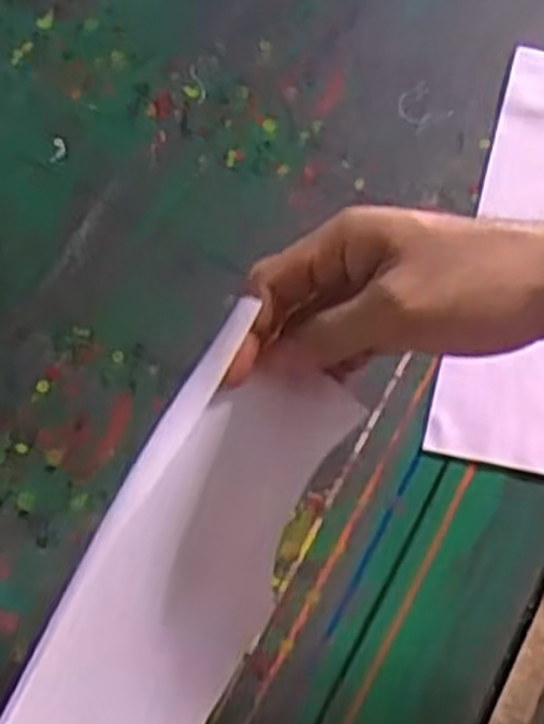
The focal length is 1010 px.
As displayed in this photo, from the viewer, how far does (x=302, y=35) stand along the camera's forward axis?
2.212ft

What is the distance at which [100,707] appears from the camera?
42.9 centimetres

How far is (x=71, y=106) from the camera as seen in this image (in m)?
0.663

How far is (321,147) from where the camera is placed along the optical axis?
24.87 inches

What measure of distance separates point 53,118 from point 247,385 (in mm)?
301

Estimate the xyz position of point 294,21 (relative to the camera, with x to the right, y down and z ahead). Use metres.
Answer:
(0.016, -0.228, 0.681)

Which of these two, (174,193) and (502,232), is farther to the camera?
(174,193)

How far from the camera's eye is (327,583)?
0.545 m

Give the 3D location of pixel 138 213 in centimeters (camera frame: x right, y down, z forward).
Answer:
(-8.0, -9.0, 62.1)

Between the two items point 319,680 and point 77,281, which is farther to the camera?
point 77,281

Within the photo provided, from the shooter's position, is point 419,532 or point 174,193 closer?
point 419,532

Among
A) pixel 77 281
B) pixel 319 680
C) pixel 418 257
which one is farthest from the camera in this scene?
pixel 77 281

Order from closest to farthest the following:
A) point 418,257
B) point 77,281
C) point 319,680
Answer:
point 418,257 < point 319,680 < point 77,281

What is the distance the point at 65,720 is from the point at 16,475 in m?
0.184

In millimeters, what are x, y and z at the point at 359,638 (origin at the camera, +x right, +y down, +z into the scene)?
(47, 149, 536)

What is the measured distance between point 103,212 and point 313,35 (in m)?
0.188

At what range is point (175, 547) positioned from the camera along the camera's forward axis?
0.442 m

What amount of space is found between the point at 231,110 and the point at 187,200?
74 mm

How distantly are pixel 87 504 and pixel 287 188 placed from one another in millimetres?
225

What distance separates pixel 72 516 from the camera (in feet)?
1.838

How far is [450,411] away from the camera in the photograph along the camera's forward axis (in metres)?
0.568

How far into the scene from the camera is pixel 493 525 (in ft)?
1.817

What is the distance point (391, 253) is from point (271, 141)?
9.91 inches
